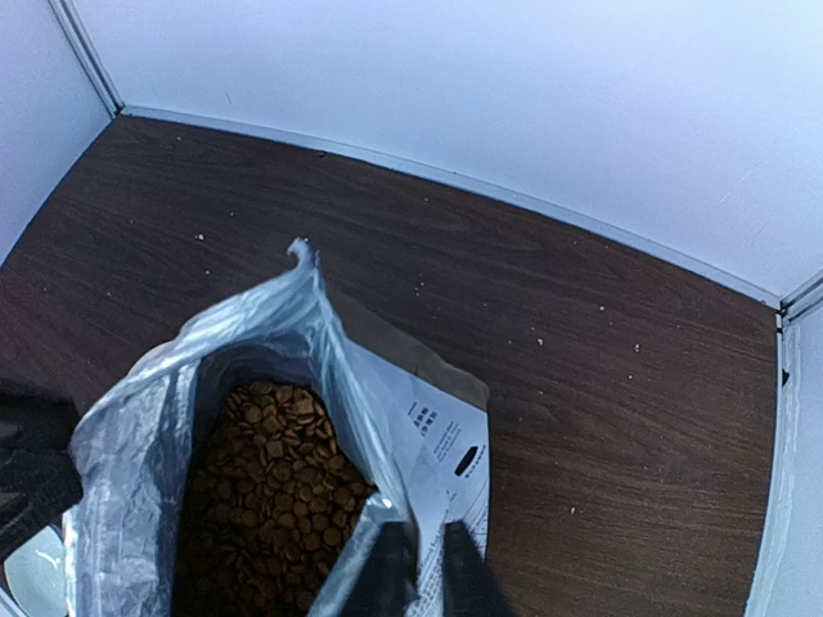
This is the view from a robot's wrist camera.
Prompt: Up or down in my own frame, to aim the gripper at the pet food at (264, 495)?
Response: down

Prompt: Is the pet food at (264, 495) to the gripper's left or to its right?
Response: left

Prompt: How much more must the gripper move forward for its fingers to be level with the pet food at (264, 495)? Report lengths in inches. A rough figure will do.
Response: approximately 3 inches

